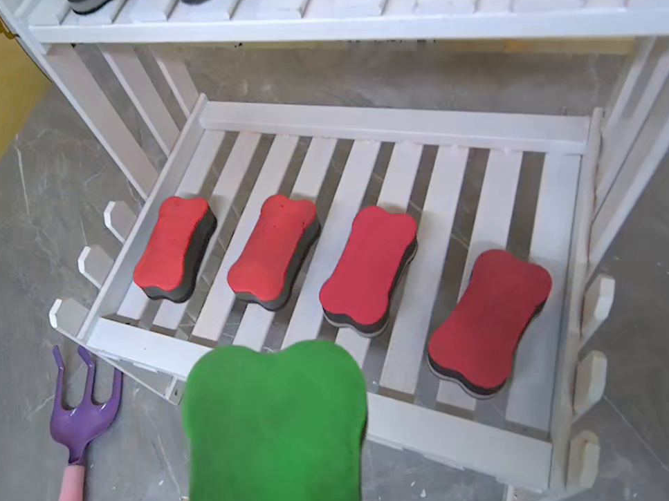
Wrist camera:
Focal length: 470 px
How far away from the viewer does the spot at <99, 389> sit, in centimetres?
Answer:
Its depth is about 42.8 cm.
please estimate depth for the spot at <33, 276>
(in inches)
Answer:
Approximately 20.2 in.
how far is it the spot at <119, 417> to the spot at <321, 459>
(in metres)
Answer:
Approximately 0.397 m.
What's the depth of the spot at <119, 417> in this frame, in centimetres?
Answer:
Around 41.0 cm.
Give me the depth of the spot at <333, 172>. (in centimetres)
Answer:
It's 35.5 cm away.
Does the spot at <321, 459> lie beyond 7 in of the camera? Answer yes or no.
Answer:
no
